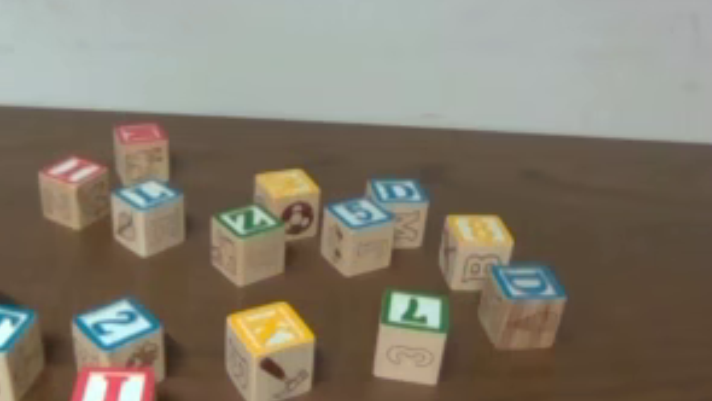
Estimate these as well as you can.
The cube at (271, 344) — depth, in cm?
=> The cube at (271, 344) is at a depth of 32.9 centimetres.
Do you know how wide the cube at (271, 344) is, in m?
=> The width of the cube at (271, 344) is 0.040 metres.
